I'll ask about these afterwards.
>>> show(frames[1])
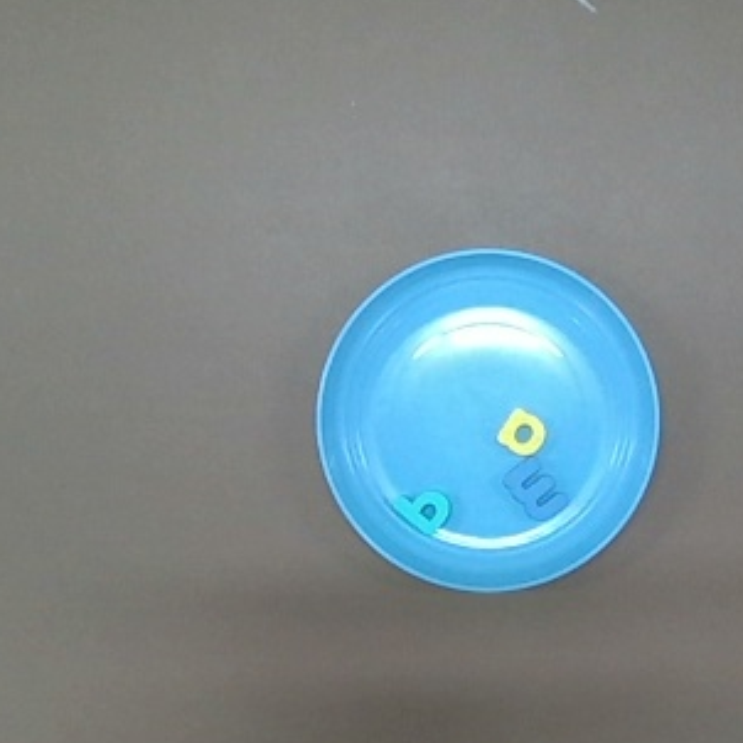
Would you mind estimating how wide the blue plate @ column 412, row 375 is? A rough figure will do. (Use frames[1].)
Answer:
Best guess: 199 mm.
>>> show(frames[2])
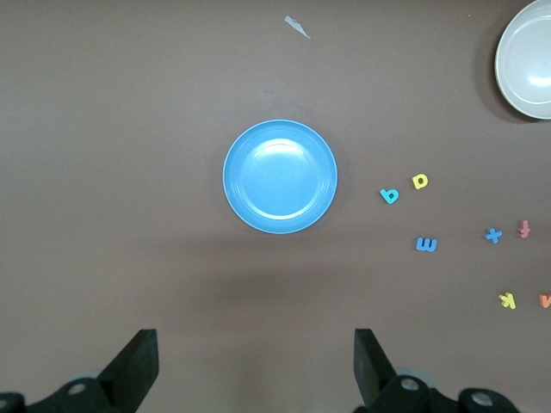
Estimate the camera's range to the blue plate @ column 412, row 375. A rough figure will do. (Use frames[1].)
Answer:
Around 564 mm.
